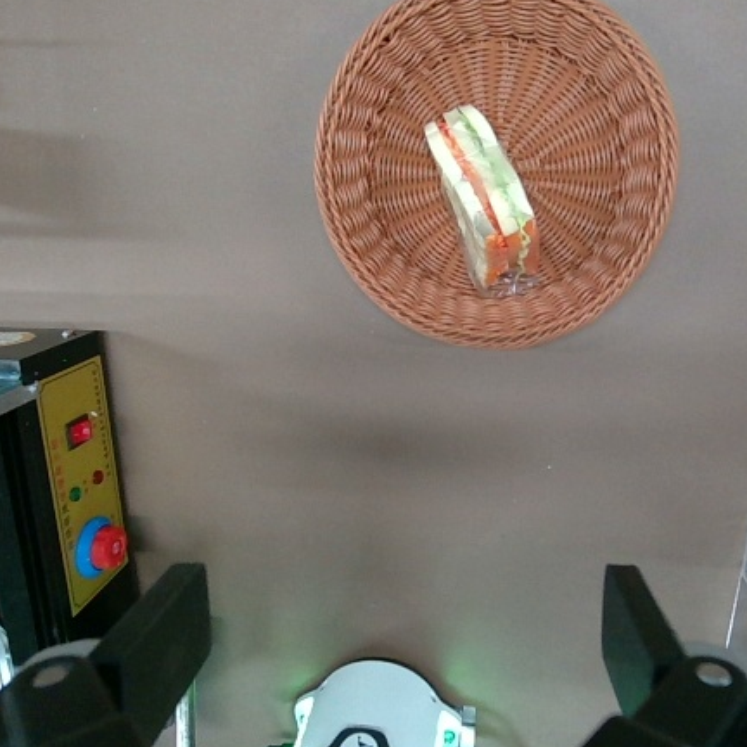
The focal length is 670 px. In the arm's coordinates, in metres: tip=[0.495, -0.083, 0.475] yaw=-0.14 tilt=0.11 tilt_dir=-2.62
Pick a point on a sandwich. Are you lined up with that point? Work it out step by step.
Sandwich: at (481, 199)
Where the gripper would land: (489, 299)
Error right in the image ≈ -0.002 m
Error up in the image ≈ 0.088 m
Image right, in the arm's axes = (cos(yaw), sin(yaw)) = (cos(-0.14), sin(-0.14)) = (0.990, -0.140)
Image up, in the arm's axes = (-sin(yaw), cos(yaw)) = (0.140, 0.990)
Move = error right × image right + error up × image up = -0.002 × (0.990, -0.140) + 0.088 × (0.140, 0.990) = (0.010, 0.087) m
Target = tip + move = (0.495, -0.083) + (0.010, 0.087) = (0.505, 0.004) m
Length of the move = √(0.010² + 0.087²) = 0.088 m
Lined up (within 0.02 m)? 0.088 ≥ 0.02, so no
